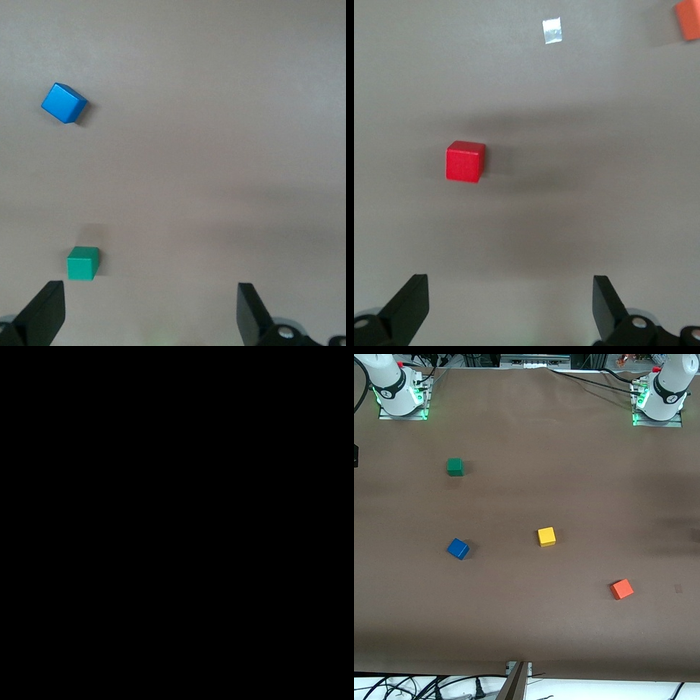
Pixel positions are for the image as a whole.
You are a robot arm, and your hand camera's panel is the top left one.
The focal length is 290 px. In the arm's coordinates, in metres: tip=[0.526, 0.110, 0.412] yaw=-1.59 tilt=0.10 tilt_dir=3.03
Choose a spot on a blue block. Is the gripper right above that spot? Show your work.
Blue block: at (64, 103)
Spot straight below the gripper: (167, 168)
Error right in the image ≈ -0.170 m
Error up in the image ≈ 0.121 m
Image right, in the arm's axes = (cos(yaw), sin(yaw)) = (cos(-1.59), sin(-1.59)) = (-0.019, -1.000)
Image up, in the arm's axes = (-sin(yaw), cos(yaw)) = (1.000, -0.019)
Move = error right × image right + error up × image up = -0.170 × (-0.019, -1.000) + 0.121 × (1.000, -0.019) = (0.124, 0.168) m
New position = tip + move = (0.526, 0.110) + (0.124, 0.168) = (0.650, 0.278) m
Distance to move = √(0.124² + 0.168²) = 0.209 m
Lined up (within 0.02 m)? 0.209 ≥ 0.02, so no
